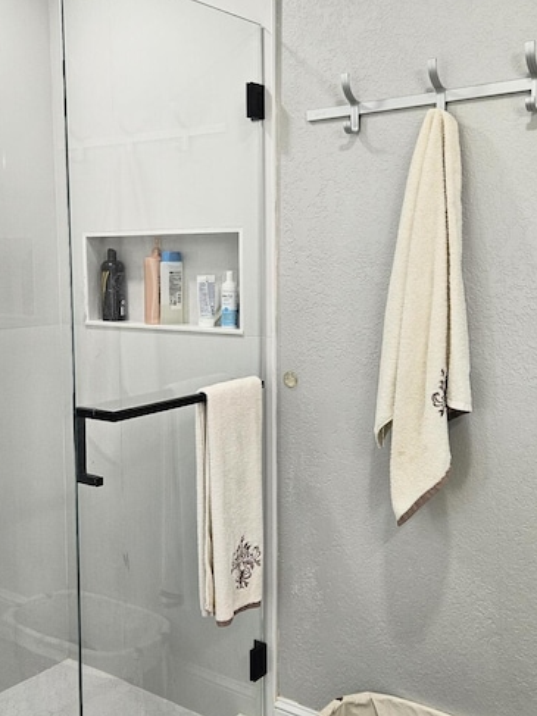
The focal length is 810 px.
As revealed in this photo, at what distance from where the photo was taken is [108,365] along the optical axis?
67.0 inches

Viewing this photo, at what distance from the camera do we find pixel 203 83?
190 centimetres

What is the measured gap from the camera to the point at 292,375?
208 centimetres

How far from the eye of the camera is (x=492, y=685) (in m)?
1.85

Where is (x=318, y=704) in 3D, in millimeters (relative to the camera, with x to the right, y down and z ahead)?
(127, 900, 2139)

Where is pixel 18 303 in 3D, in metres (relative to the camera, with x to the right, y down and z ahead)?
(-0.50, -0.11, 1.60)

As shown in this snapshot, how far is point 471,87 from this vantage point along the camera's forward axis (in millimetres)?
1739

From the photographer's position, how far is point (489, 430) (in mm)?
1800

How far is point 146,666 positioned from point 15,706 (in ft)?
1.07

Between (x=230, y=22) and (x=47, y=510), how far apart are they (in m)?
1.22

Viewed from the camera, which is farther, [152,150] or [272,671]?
[272,671]

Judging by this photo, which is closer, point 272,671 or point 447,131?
point 447,131

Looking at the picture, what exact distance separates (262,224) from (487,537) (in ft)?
3.03

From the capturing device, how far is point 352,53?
6.22ft

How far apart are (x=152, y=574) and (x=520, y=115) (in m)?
1.29

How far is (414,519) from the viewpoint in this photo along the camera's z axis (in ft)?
6.30

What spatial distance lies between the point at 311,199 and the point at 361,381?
46 centimetres

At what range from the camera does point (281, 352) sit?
2.10 m

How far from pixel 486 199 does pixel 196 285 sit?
0.69m

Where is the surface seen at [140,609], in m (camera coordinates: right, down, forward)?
(-0.30, 0.58, 1.86)
